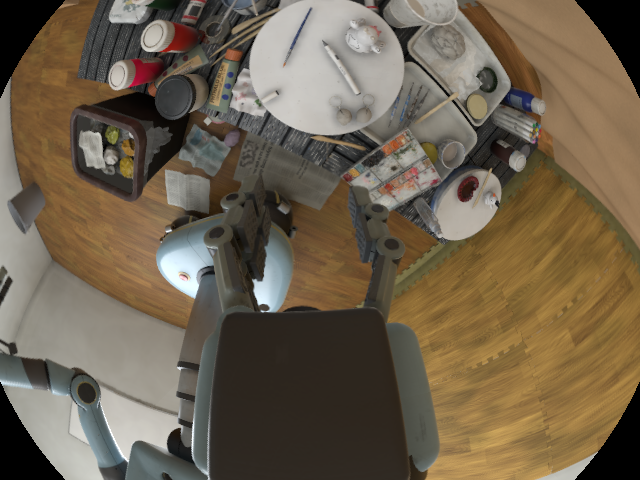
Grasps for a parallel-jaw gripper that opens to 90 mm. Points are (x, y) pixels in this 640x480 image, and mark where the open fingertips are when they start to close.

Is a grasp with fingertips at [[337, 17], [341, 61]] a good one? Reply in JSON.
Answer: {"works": false, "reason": "misses"}

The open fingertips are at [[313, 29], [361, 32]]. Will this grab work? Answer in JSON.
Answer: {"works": false, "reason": "finger_hits_object"}

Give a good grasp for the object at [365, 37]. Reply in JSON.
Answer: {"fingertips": [[344, 19], [380, 57]]}

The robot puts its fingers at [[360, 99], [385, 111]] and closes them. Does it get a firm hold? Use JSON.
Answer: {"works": false, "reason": "slips"}

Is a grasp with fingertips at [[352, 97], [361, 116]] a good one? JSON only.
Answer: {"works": false, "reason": "finger_hits_object"}

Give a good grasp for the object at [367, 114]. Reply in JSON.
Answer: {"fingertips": [[355, 104], [370, 123]]}

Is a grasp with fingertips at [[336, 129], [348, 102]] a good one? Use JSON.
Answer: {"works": true}

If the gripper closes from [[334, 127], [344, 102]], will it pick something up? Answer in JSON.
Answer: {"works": true}

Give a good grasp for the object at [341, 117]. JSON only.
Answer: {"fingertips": [[334, 131], [351, 101]]}

